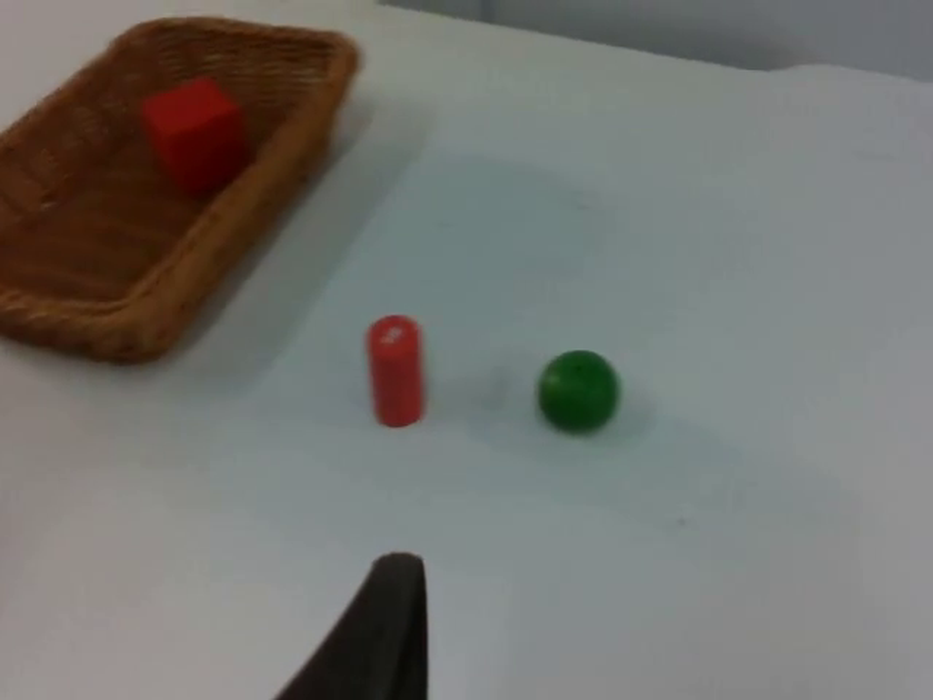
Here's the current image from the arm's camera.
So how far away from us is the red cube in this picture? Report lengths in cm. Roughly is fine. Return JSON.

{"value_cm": 56}

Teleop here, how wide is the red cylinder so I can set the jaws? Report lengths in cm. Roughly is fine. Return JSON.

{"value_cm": 3}

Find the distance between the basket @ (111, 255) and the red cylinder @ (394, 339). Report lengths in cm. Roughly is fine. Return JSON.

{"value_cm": 23}

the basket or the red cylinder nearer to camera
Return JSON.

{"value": "red cylinder"}

